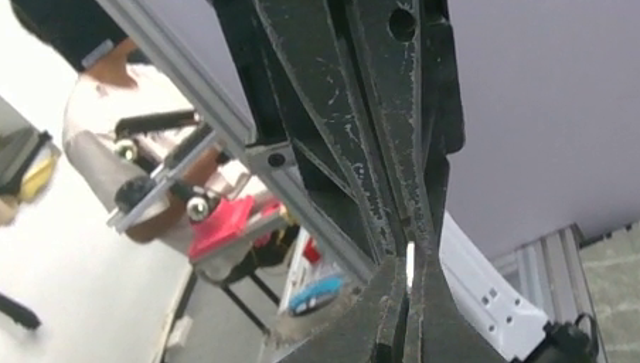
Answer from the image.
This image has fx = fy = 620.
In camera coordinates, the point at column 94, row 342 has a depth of 278.0cm.
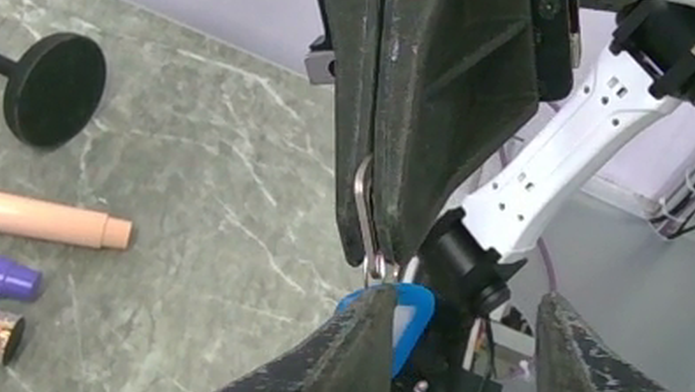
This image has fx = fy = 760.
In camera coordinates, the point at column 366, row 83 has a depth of 15.4cm.
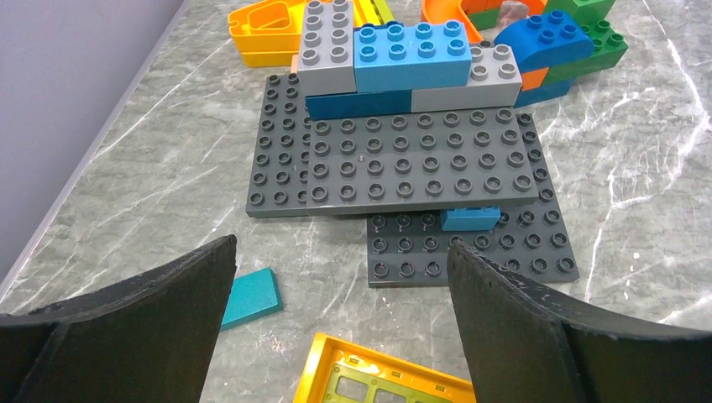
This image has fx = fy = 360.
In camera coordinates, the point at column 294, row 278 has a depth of 23.5cm.
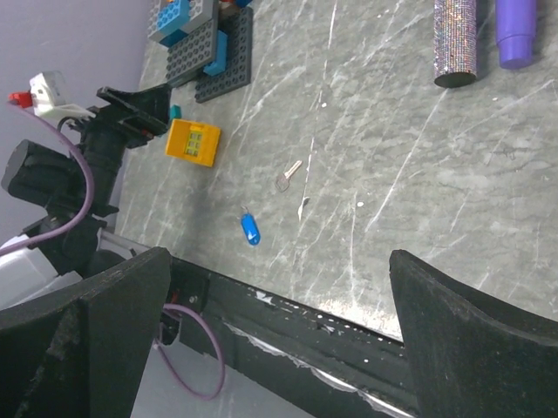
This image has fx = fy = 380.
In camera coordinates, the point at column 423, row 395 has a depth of 10.9cm.
